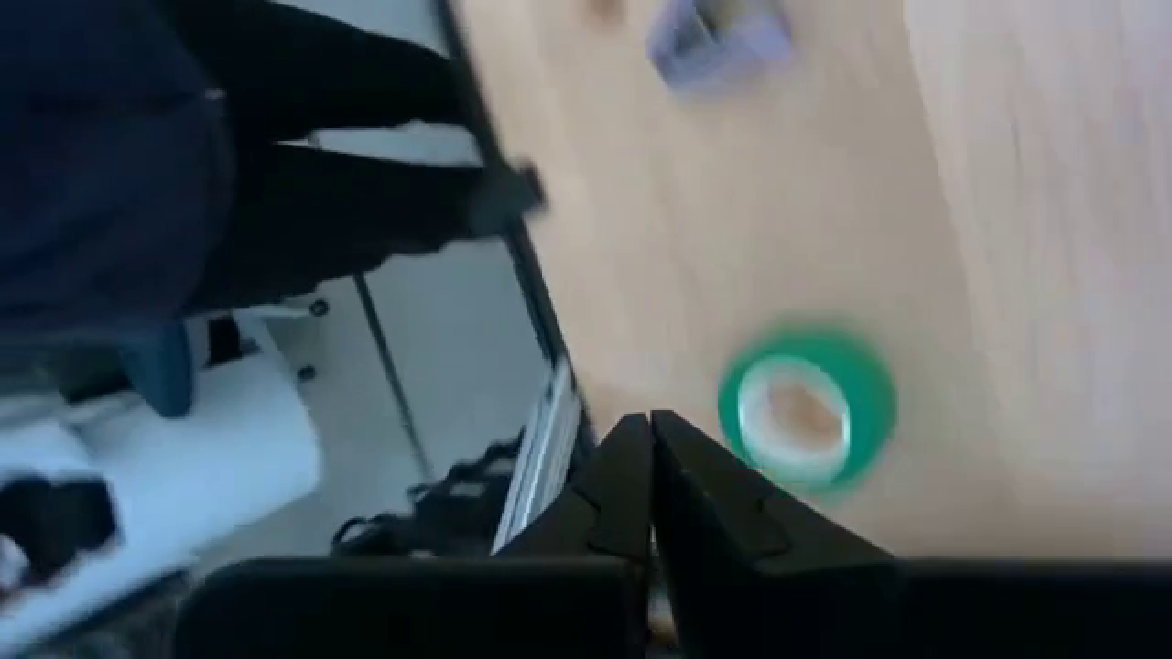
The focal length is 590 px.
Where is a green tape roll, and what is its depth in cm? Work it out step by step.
Pixel: (808, 387)
Edges: (740, 359), (877, 450)
Span in the image = sqrt((877 - 740)**2 + (450 - 359)**2) = 164 px
Physical span ~ 5.8 cm
Depth = focal length * physical span / span in the image = 590 * 5.8 / 164 = 20.9 cm
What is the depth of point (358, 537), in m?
0.474
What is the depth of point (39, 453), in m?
1.031
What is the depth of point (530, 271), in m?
0.320
